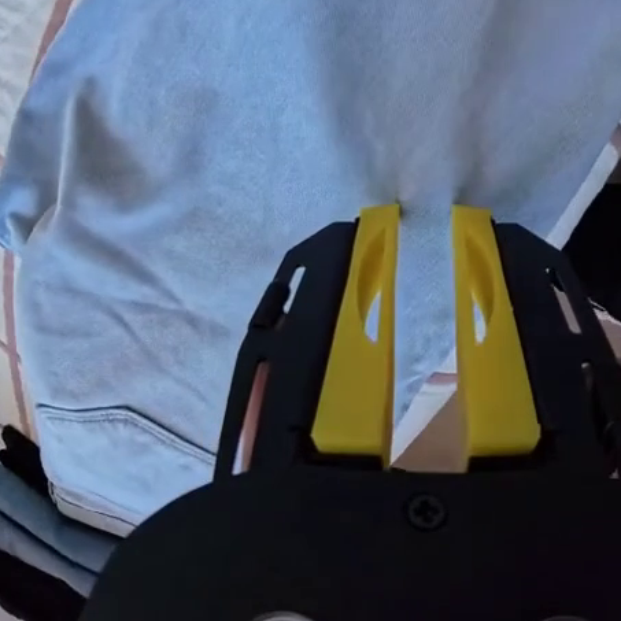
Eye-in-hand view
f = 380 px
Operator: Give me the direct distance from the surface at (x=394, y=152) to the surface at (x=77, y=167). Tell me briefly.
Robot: 156mm
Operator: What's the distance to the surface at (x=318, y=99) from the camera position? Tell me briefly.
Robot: 151mm, roughly.
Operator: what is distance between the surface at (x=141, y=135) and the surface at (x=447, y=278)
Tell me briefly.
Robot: About 172mm.
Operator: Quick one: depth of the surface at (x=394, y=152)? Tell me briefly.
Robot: 164mm or so.
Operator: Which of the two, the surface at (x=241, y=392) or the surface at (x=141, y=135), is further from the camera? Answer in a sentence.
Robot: The surface at (x=141, y=135) is further away.
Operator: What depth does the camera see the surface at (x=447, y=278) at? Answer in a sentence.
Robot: I'd estimate 199mm.
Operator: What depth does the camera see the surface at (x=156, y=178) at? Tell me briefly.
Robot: Maybe 175mm.
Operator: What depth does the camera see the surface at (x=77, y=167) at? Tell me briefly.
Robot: Depth: 168mm.
